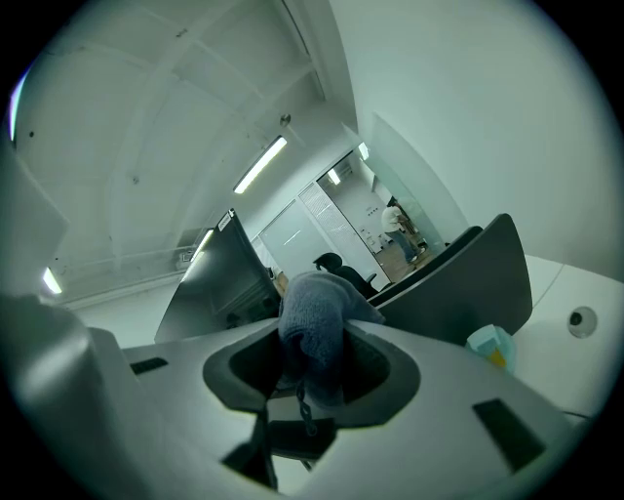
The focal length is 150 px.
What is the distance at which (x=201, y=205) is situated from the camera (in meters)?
2.812

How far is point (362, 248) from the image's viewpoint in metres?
2.409

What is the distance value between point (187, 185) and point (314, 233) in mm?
2578

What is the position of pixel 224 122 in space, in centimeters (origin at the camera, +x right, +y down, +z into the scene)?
(-132.6, -191.3, 166.2)

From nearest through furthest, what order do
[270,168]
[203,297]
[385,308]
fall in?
[203,297]
[385,308]
[270,168]

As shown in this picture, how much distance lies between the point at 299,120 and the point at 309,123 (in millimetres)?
254

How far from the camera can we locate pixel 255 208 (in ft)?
10.005

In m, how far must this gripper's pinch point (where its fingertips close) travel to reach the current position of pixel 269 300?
0.040

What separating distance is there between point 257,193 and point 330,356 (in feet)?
11.057

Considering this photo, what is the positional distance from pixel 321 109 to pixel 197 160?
2520 millimetres

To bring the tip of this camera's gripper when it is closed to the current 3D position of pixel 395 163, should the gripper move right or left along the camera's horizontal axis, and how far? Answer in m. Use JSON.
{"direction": "right", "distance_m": 1.159}

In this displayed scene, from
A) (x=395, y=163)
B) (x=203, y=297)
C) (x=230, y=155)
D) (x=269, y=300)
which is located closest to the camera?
(x=269, y=300)

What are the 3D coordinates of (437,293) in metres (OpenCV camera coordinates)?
(0.183, 0.067, 0.169)

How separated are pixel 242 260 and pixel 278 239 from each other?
288.1cm

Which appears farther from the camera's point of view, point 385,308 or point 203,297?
point 385,308

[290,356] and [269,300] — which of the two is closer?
[290,356]

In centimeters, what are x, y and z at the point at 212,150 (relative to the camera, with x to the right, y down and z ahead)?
(-167.8, -163.1, 195.5)

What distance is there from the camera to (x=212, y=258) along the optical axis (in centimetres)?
15.4

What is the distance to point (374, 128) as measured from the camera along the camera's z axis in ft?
5.246

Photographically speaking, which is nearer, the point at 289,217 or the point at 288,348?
the point at 288,348

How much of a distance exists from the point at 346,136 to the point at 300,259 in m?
2.454

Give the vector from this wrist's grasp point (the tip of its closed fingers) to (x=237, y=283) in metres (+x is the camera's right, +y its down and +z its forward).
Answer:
(-0.071, -0.014, 0.037)

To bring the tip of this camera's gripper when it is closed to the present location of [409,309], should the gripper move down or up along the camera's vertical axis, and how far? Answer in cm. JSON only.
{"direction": "down", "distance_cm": 3.9}

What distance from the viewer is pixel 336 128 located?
228.2 cm

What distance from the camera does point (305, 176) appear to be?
260.4cm

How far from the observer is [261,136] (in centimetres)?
234.1

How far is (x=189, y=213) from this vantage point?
2.433 metres
